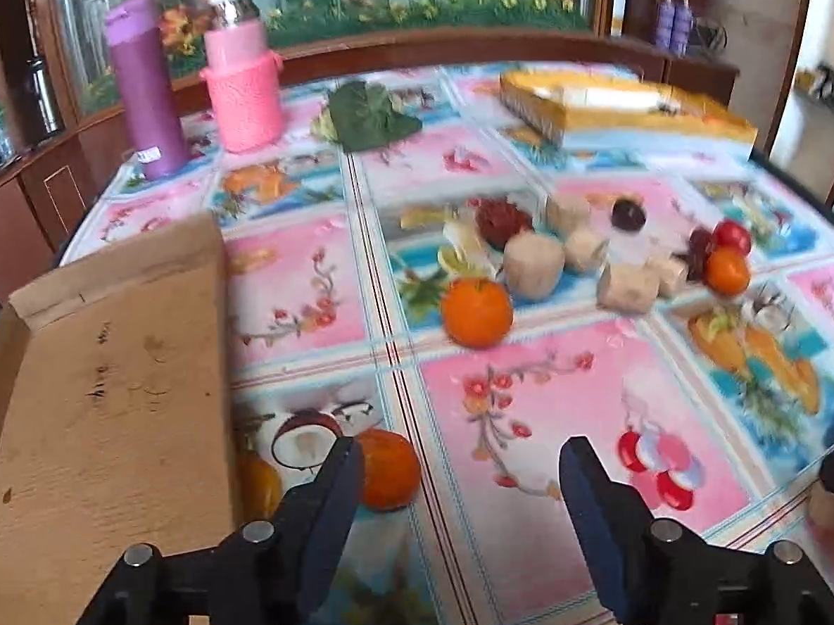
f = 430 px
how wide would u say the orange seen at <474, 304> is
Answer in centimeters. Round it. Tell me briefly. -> 4 cm wide.
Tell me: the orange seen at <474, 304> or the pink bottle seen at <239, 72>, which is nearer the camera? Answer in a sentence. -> The closer one is the orange.
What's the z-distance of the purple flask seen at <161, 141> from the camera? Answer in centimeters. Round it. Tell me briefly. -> Roughly 36 cm.
